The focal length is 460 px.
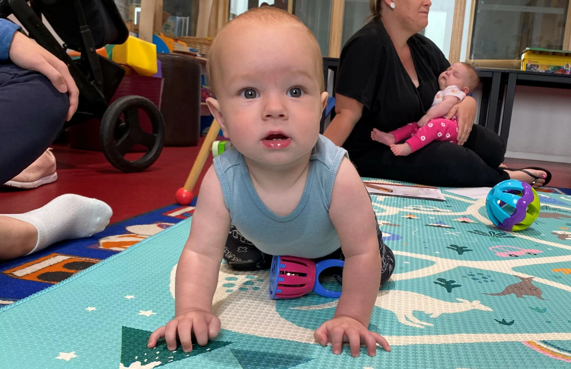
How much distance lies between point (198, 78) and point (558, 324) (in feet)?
8.49

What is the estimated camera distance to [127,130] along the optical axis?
167cm

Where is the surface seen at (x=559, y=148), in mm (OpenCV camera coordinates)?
(1988, -264, 3320)

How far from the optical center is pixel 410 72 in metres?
1.72

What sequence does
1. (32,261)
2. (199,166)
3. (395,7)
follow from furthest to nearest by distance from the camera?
(395,7)
(199,166)
(32,261)

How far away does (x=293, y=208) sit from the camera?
0.58 m

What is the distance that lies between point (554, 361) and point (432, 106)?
51.9 inches

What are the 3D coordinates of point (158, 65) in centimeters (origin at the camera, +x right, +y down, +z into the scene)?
(-69, -64, 247)

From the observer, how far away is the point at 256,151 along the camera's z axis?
1.69 ft

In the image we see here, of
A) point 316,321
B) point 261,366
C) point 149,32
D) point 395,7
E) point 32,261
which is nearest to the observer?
point 261,366

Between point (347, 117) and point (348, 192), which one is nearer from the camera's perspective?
point (348, 192)

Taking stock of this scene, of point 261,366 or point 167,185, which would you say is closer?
point 261,366

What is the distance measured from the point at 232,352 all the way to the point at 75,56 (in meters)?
1.89

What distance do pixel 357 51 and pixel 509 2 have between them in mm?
3170

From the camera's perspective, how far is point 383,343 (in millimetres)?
515

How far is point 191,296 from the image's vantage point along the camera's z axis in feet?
1.79

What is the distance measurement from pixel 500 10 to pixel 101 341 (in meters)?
4.37

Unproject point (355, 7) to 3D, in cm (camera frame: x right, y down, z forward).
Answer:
(65, -165, 428)

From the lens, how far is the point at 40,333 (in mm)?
522

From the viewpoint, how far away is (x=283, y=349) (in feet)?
1.69

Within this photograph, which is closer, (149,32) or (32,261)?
(32,261)

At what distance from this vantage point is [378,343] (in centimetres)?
52

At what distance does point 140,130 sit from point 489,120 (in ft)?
6.33
